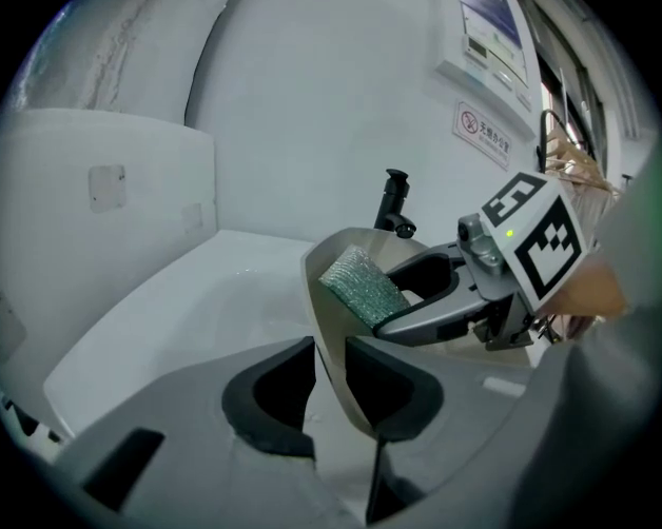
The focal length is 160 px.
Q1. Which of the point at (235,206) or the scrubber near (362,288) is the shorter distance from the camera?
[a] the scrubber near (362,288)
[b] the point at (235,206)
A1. a

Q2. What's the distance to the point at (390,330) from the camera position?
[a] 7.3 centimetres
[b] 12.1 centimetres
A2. b

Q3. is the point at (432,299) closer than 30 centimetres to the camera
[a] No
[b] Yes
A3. b

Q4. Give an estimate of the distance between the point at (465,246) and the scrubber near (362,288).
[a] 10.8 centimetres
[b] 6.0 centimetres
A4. a

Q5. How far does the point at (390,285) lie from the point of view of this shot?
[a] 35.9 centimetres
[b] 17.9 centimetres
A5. b

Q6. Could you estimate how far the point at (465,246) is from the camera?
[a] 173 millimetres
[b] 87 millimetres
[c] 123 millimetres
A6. c

